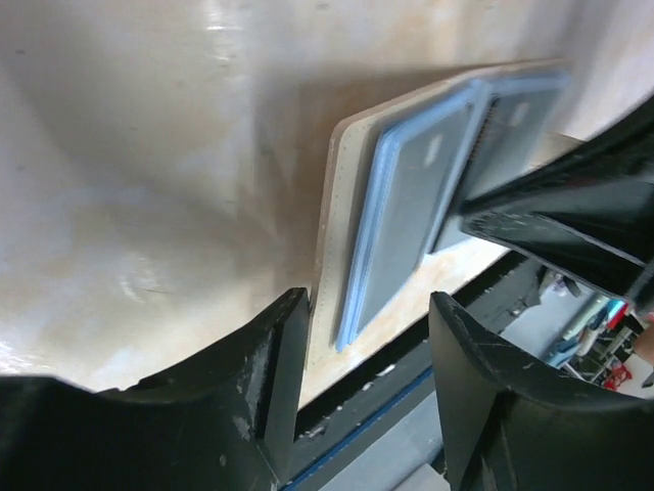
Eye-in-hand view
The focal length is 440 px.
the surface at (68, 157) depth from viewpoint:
0.10 meters
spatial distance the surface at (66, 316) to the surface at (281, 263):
0.07 meters
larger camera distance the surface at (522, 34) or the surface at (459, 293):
the surface at (459, 293)
